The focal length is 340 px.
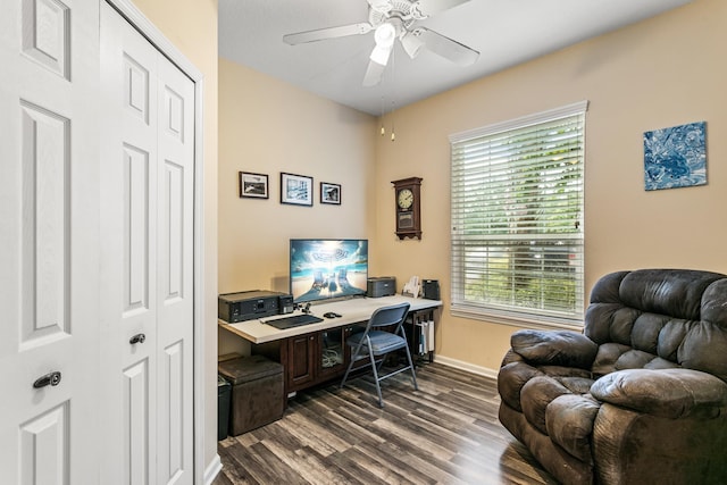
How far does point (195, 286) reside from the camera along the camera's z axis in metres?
1.73

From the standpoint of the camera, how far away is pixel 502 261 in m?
3.14

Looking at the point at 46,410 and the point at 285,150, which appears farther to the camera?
the point at 285,150

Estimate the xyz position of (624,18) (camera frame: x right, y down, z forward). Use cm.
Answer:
(176, -151, 233)

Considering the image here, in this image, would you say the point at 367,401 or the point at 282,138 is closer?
the point at 367,401

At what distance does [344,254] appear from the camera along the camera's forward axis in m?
3.29

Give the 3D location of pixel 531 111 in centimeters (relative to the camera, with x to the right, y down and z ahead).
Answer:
(142, -110, 292)

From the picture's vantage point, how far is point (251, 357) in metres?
2.62

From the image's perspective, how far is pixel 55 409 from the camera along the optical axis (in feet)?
3.11

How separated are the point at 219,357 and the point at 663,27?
3942 millimetres

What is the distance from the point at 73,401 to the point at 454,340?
10.00 feet

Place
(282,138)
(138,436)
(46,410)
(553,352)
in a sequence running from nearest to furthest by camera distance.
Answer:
(46,410), (138,436), (553,352), (282,138)

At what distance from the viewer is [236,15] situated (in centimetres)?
227

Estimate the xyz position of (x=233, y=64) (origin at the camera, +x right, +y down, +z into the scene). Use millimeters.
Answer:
(-1087, -1490, 2883)

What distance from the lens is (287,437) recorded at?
2.22 meters

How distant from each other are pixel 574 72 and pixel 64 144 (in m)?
3.19

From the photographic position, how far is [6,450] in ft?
2.66

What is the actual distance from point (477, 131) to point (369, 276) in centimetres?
195

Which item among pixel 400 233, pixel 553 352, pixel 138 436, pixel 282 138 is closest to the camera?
pixel 138 436

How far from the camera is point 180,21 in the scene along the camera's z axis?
157 cm

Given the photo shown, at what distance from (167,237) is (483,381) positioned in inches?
110

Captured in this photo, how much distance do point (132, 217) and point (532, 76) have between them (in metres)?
3.09

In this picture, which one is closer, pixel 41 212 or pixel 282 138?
pixel 41 212
